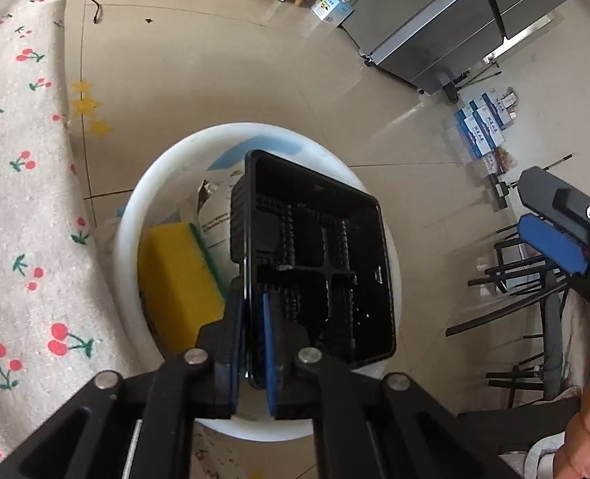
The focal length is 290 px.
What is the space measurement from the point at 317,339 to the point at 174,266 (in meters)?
0.085

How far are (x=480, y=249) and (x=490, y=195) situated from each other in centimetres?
111.1

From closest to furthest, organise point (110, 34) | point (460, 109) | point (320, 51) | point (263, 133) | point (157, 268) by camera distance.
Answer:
point (157, 268), point (263, 133), point (110, 34), point (320, 51), point (460, 109)

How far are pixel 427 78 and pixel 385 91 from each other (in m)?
0.546

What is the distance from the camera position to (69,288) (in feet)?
0.259

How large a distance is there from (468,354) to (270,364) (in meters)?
1.238

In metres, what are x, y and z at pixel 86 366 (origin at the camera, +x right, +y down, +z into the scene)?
(-0.071, 0.046, 0.074)

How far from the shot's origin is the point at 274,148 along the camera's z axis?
0.606 feet

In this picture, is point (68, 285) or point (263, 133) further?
point (263, 133)

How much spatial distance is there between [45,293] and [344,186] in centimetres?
16.8

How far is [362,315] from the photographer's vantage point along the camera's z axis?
176mm

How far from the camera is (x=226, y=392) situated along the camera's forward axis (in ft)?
0.216

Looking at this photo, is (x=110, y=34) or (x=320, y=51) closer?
(x=110, y=34)

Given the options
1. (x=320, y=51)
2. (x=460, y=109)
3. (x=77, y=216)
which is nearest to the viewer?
(x=77, y=216)

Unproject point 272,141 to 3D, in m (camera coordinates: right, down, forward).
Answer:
(-0.013, -0.063, 0.180)

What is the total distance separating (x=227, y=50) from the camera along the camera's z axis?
24.91 inches

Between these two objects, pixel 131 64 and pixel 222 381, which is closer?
pixel 222 381

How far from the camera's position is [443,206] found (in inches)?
45.76

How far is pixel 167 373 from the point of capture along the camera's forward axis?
6.4cm

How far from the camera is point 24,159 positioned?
7.5 centimetres

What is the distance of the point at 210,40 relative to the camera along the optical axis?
60.8cm

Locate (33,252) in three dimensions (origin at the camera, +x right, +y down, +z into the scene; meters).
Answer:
(-0.093, 0.006, 0.072)

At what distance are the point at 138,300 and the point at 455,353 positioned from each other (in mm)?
1096
